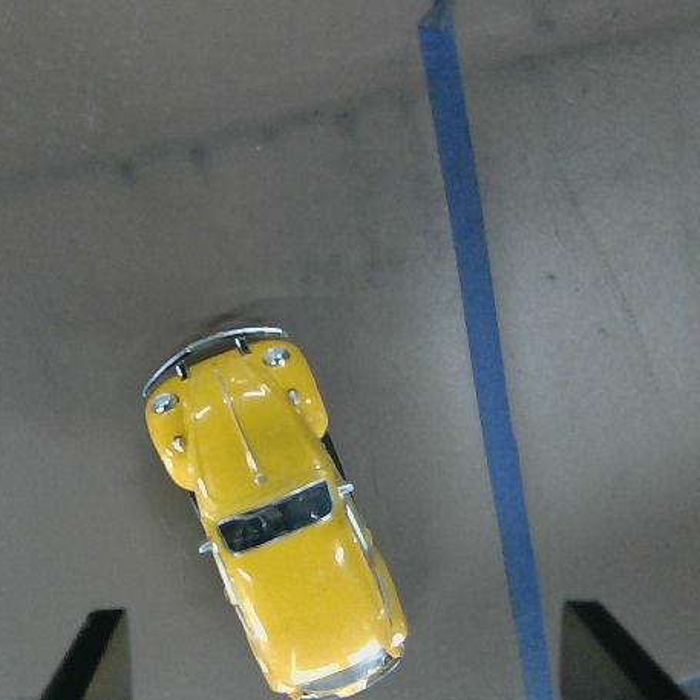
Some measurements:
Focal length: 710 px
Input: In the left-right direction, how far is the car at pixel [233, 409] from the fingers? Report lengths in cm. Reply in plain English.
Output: Something like 2.6 centimeters left.
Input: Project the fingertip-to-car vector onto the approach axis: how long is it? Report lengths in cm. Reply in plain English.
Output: 3.4 centimeters in the pointing direction.
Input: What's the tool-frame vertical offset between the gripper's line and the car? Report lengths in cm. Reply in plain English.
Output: Just 4.5 centimeters up.
